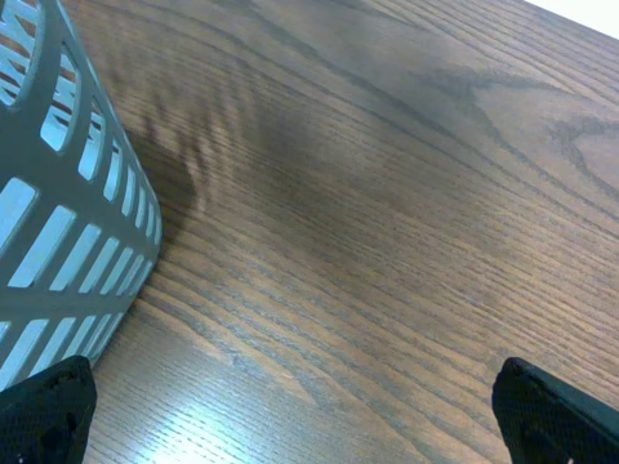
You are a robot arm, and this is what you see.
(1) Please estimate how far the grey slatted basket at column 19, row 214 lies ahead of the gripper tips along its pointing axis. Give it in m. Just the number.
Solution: 0.019
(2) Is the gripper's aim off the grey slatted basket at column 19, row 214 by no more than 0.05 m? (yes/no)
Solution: No.
